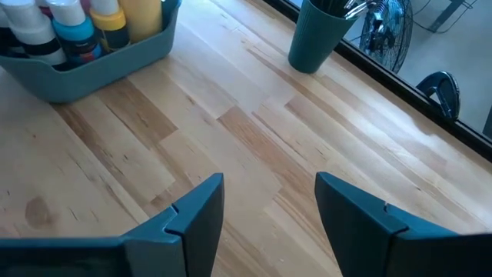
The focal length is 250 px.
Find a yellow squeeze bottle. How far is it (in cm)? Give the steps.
Location: (144, 15)
Opposite edges: (127, 21), (161, 21)
Apparent span = 161 - 127 = 34 px
True span ~ 4.1 cm
Distance = focal length * true span / apparent span = 250 * 4.1 / 34 = 30.1 cm
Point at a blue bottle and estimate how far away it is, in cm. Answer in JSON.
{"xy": [72, 24], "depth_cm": 24.3}
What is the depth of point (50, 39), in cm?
24.7
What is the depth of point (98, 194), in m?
0.243
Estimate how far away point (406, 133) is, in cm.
38.2
